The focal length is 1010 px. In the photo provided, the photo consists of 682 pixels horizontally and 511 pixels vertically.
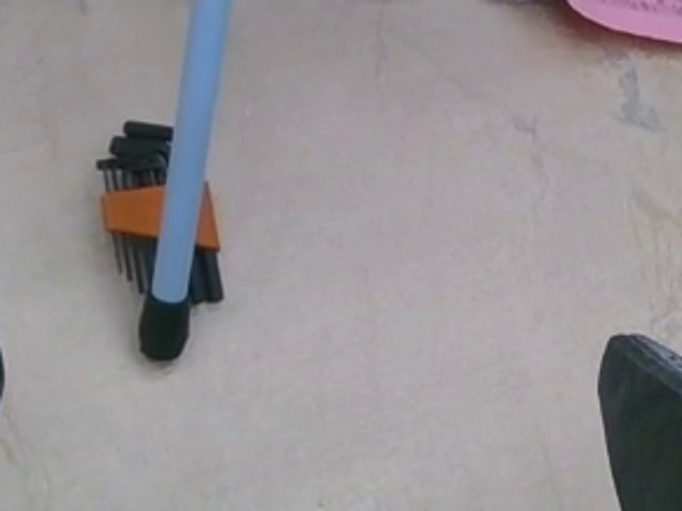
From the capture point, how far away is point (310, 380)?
41.9cm

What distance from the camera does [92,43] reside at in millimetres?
456

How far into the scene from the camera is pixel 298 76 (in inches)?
19.23

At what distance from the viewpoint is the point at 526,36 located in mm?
556

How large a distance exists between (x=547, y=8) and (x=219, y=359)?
0.973 ft

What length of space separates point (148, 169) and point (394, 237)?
0.117m

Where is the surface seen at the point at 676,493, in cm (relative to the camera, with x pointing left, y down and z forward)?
(-3.8, 2.7, 11.7)

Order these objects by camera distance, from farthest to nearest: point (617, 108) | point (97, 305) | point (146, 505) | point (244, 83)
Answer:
1. point (617, 108)
2. point (244, 83)
3. point (97, 305)
4. point (146, 505)

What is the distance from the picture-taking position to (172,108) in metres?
0.455

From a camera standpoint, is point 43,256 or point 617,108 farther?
point 617,108

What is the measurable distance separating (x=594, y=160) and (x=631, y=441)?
0.413 meters

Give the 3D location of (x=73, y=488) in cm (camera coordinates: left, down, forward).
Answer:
(9.6, 8.3, 36.8)

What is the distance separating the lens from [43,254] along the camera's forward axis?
40.3 centimetres

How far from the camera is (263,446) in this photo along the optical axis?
0.400 m

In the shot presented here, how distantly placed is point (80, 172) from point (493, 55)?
236 mm

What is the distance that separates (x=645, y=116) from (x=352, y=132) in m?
0.182

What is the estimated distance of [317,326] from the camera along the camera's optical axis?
1.414 feet

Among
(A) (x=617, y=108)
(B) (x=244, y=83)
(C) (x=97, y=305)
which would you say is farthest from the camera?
(A) (x=617, y=108)

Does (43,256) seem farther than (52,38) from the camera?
No

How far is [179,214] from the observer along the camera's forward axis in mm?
364

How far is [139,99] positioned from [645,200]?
0.873ft

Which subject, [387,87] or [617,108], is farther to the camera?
[617,108]

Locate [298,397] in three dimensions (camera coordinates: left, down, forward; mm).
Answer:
(17, 57, 413)
